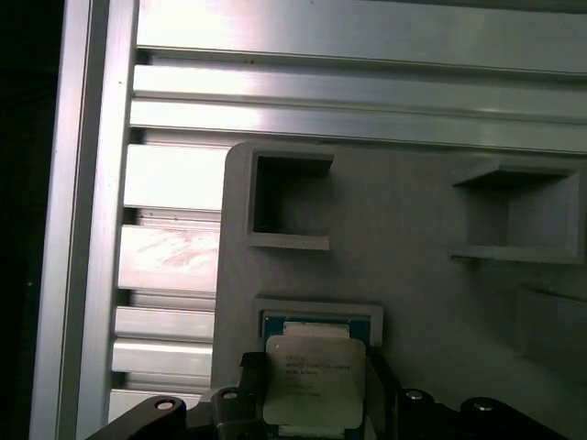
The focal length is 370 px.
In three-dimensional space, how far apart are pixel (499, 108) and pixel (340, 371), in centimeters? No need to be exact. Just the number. 15
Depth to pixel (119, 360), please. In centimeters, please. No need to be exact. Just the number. 18
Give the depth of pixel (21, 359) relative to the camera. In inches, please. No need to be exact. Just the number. 39
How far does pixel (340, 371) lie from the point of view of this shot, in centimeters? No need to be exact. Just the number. 15
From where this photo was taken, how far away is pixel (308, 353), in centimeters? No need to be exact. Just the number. 15
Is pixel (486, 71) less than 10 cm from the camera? no
